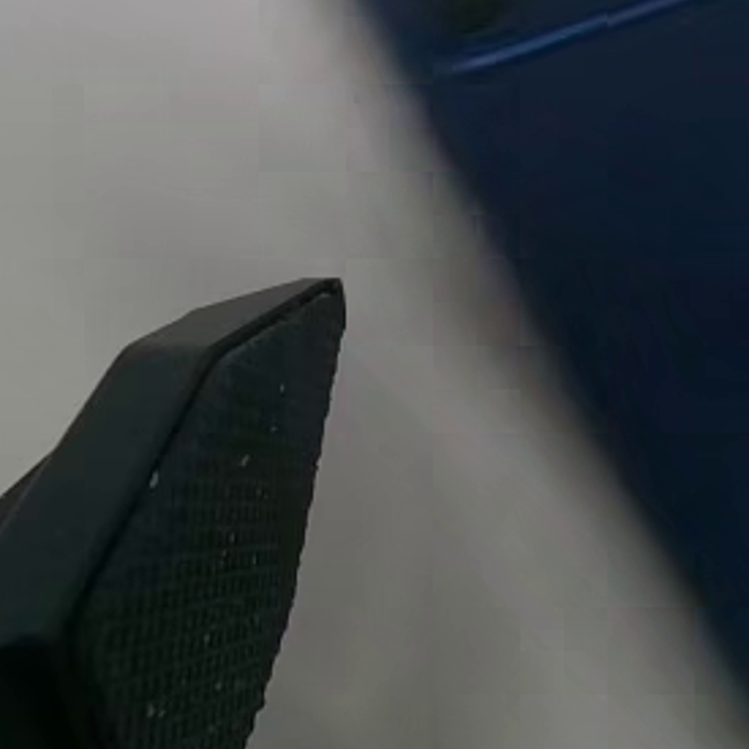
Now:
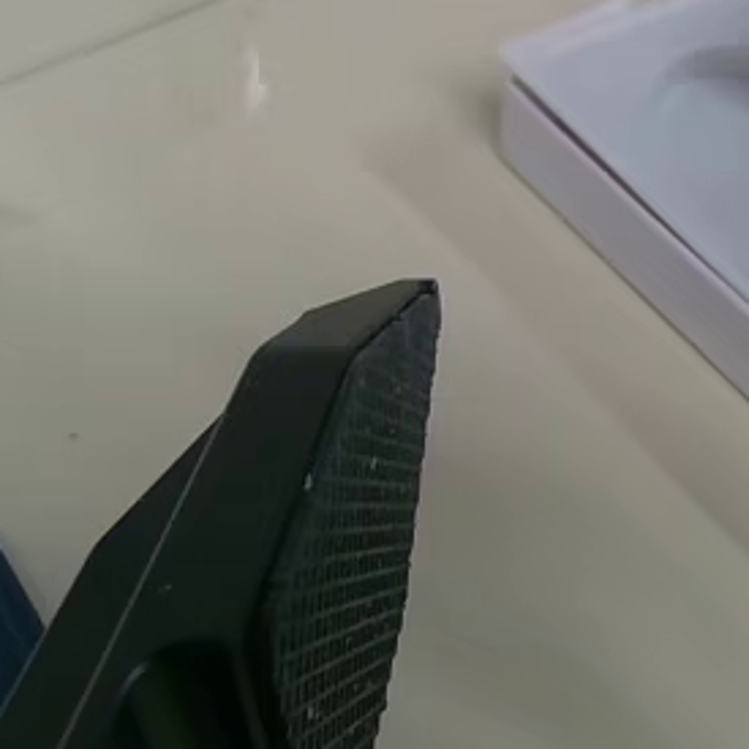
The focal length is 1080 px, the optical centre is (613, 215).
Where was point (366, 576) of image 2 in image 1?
on the gripper
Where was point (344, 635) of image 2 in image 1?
on the gripper
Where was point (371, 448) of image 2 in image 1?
on the gripper
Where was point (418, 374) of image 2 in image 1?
on the gripper
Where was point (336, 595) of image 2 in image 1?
on the gripper
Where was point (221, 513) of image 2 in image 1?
on the gripper
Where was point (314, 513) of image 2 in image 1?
on the gripper
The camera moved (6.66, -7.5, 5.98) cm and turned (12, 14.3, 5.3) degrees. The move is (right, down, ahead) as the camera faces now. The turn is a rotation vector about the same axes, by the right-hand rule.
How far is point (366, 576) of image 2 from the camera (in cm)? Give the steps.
Same point in image 1: it moves with the camera, so can't triangulate
Depth ≈ 7.5 cm
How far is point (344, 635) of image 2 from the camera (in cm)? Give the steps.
Same point in image 1: it moves with the camera, so can't triangulate
Depth ≈ 7.0 cm
